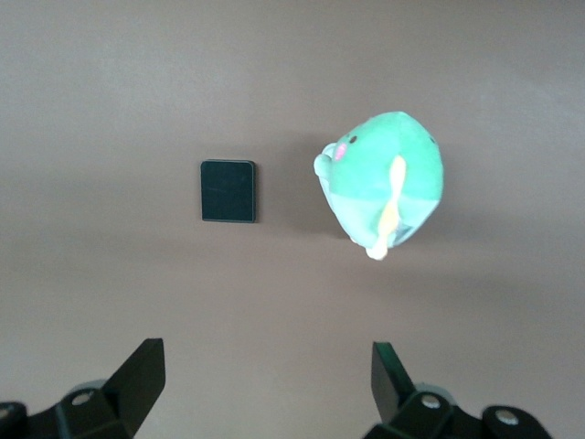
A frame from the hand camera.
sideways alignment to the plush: Right by 0.08m.
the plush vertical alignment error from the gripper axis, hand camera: Up by 0.08m.
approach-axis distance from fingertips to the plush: 0.14m.
